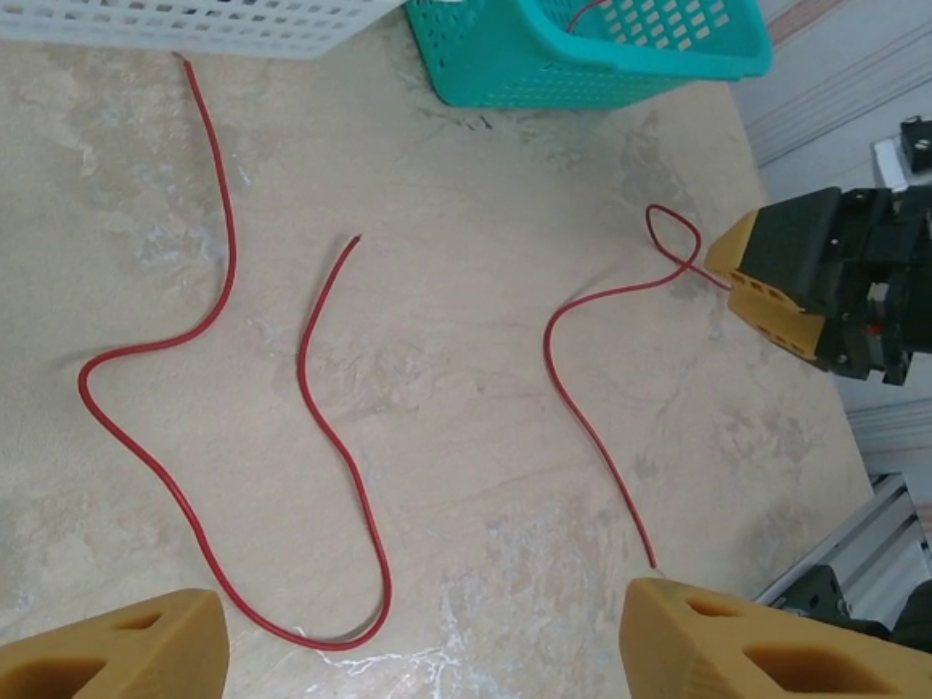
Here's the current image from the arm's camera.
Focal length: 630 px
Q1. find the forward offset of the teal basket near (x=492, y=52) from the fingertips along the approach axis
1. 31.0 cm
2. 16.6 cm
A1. 1

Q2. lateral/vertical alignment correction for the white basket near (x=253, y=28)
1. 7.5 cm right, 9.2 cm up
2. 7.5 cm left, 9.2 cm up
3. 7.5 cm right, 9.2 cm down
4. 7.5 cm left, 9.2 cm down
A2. 2

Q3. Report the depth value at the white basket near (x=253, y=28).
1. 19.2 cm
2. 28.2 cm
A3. 2

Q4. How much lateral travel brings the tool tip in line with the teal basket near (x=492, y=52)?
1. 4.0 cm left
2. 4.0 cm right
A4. 2

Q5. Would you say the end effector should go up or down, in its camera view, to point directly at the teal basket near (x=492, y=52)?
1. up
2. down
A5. 1

